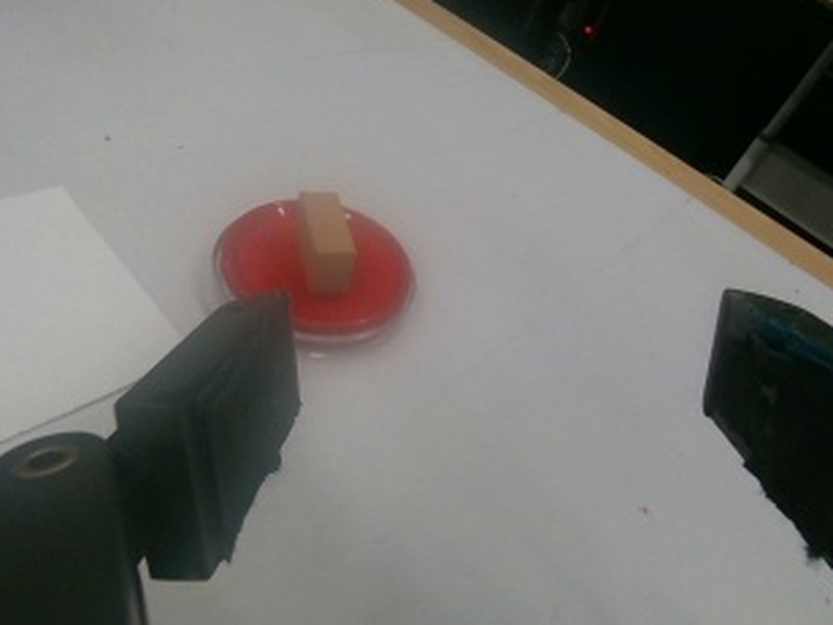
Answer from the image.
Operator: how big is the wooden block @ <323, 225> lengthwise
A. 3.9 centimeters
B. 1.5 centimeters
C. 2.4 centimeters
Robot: A
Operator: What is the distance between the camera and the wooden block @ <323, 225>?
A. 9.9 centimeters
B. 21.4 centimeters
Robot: B
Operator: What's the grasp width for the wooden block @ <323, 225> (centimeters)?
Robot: 1.9 centimeters
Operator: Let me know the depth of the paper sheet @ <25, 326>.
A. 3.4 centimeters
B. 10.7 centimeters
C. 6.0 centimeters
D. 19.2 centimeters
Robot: D
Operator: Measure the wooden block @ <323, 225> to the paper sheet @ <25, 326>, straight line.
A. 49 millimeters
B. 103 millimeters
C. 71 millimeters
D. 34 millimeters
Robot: B
